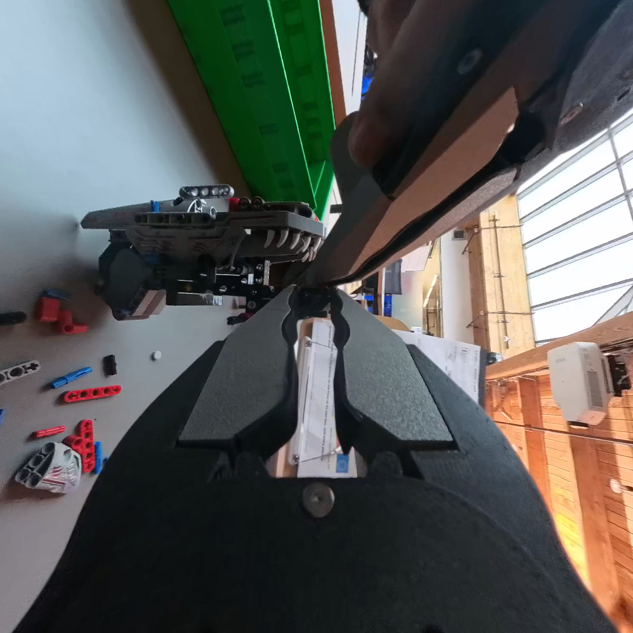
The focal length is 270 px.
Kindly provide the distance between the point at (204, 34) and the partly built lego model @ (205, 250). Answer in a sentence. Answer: The partly built lego model @ (205, 250) lies at a distance from the point at (204, 34) of about 26.5 cm.
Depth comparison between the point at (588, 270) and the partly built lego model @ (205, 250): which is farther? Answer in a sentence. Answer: Between the point at (588, 270) and the partly built lego model @ (205, 250), the greater distance from the camera belongs to the point at (588, 270).
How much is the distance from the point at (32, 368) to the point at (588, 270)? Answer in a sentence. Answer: The distance of the point at (32, 368) from the point at (588, 270) is about 638.8 cm.
